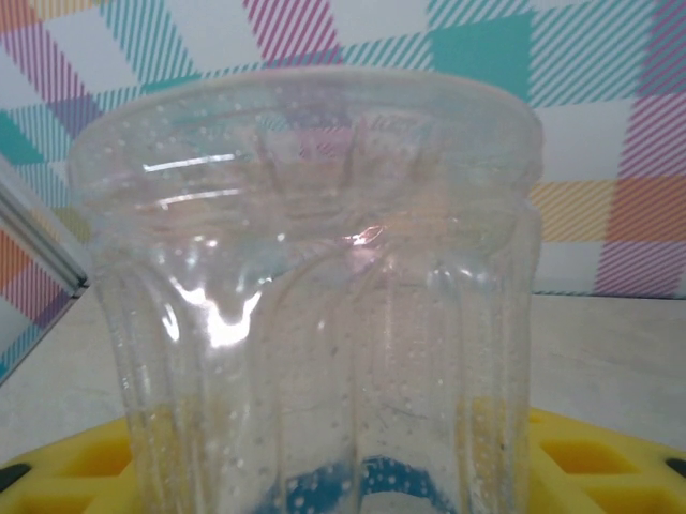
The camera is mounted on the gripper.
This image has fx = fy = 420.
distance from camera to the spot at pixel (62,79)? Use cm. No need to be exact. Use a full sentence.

From the viewpoint of this photo, the spot at pixel (62,79) is 54 cm away.

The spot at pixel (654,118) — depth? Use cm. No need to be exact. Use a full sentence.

The estimated depth of the spot at pixel (654,118) from the camera is 38 cm.

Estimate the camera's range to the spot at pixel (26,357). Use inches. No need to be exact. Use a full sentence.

The distance from the camera to the spot at pixel (26,357) is 29 in.

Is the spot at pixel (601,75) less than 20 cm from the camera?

Nope

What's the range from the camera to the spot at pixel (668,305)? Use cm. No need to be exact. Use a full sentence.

The camera sees the spot at pixel (668,305) at a depth of 50 cm.

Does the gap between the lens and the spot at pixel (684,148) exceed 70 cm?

Nope

